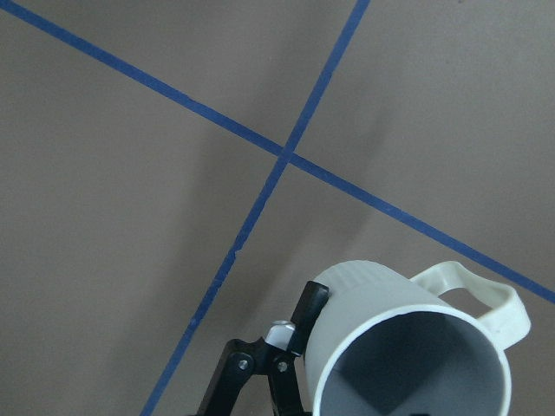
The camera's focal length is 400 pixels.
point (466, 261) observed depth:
15 in
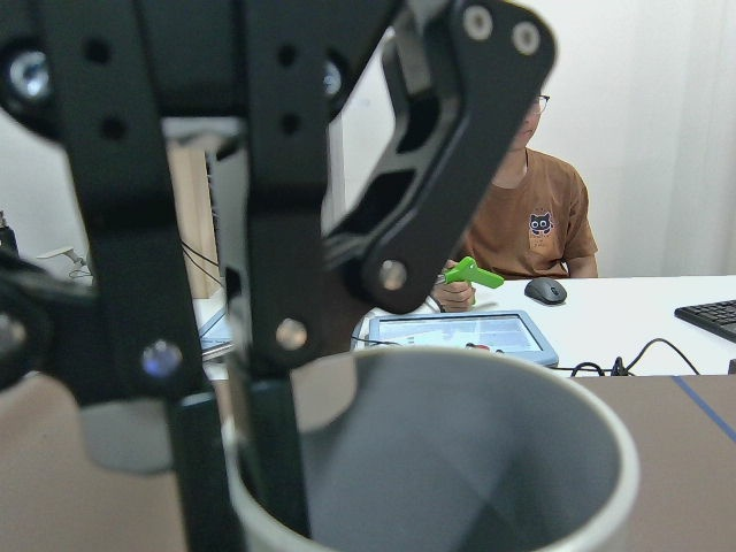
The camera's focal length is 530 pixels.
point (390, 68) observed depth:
4 in
